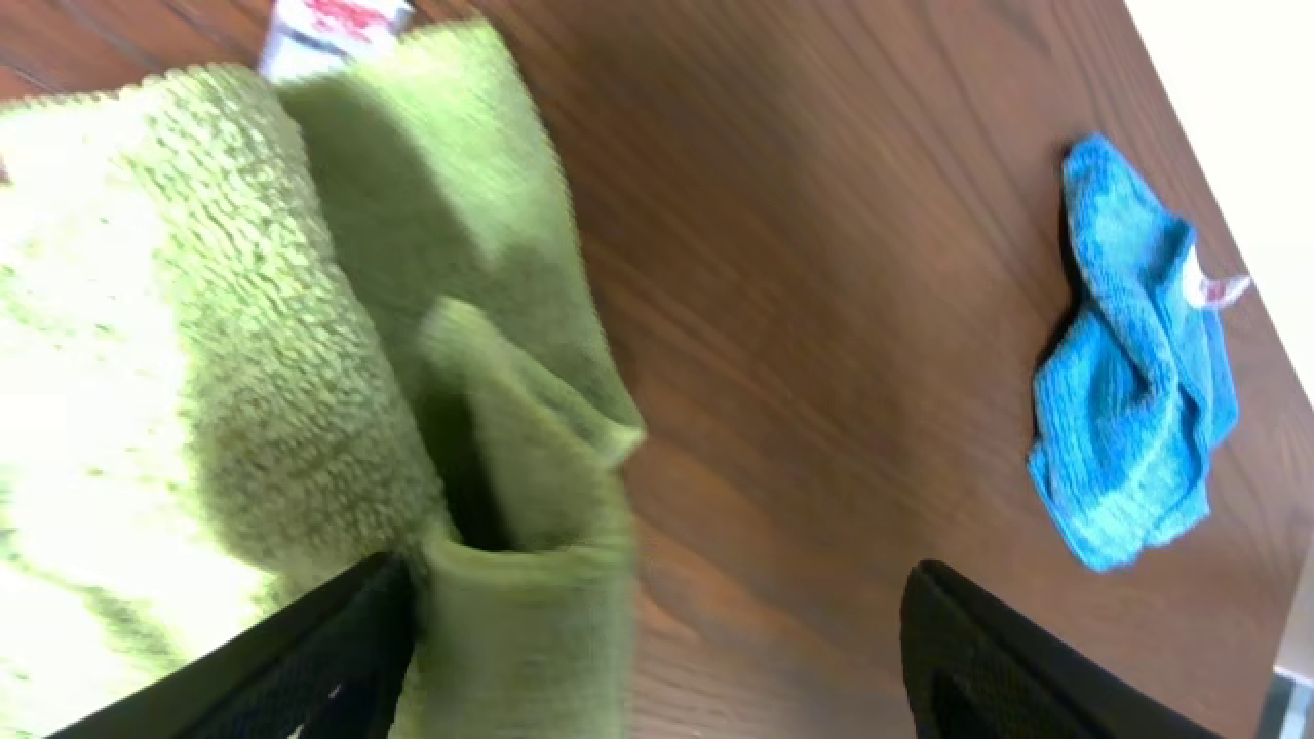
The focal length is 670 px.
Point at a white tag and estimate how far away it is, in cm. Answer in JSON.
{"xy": [1212, 294], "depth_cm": 30.9}
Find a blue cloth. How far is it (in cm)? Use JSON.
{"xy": [1134, 380], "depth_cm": 29.2}
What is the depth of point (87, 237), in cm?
10.6
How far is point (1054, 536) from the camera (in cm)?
34.2
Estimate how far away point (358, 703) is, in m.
0.08
